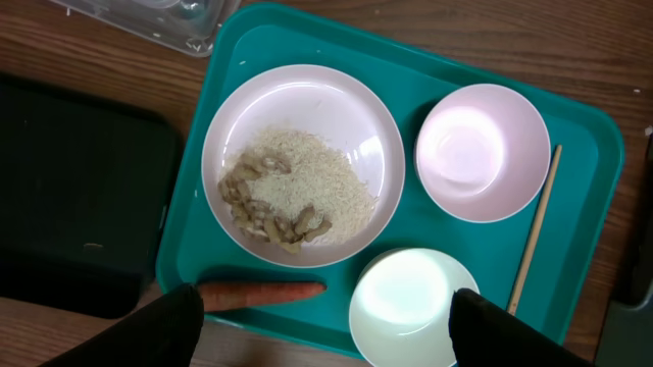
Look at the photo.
If the carrot is the target, is a rightward correction in the camera view the wrong move?
(1) no
(2) yes
(2) yes
If the gripper pulled the carrot sideways toward itself, which way would the carrot slide, right or left, from the camera's view?
(1) right
(2) left
(1) right
